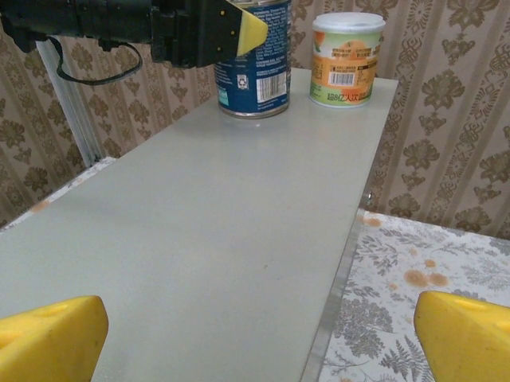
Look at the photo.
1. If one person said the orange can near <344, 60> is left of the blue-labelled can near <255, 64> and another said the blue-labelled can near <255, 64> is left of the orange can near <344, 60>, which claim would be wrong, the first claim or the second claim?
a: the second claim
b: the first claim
b
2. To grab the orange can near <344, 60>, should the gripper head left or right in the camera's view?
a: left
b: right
b
